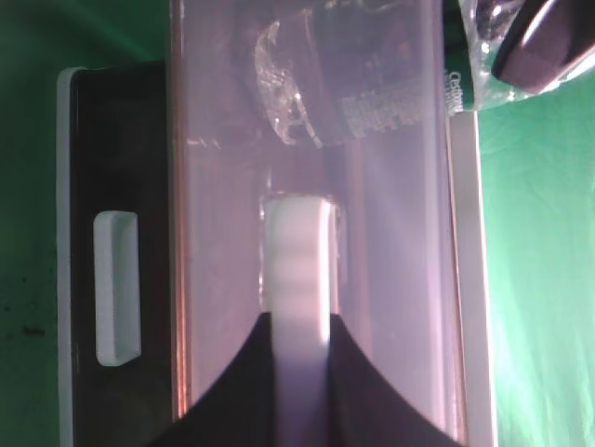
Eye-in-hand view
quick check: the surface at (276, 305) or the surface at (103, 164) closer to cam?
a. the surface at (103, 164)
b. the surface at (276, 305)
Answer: b.
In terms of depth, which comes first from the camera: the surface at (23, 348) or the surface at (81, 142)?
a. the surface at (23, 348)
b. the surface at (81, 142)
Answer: a.
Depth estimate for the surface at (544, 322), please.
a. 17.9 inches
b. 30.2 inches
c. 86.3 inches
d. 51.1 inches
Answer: a.
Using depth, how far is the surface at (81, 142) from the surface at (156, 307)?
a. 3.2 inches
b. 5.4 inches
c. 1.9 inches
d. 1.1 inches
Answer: b.
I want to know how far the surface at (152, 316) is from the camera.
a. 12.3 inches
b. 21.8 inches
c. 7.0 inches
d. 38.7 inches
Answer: a.
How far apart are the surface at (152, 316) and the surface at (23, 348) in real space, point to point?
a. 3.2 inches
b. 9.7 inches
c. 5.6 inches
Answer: a.
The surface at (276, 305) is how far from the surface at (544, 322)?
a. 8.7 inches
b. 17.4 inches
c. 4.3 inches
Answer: b.
